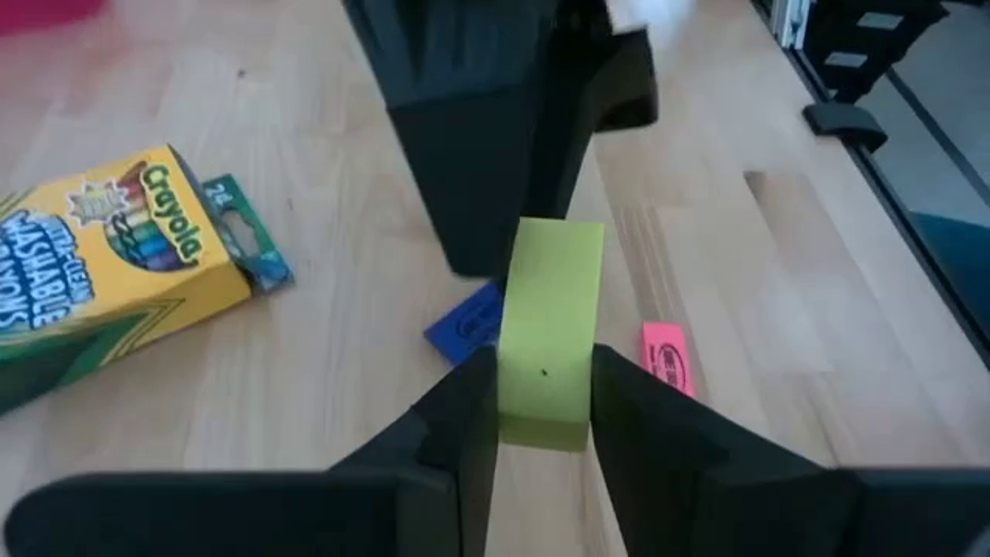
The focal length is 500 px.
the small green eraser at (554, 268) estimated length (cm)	4.8
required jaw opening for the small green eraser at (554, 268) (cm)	1.9
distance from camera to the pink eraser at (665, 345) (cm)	22.3
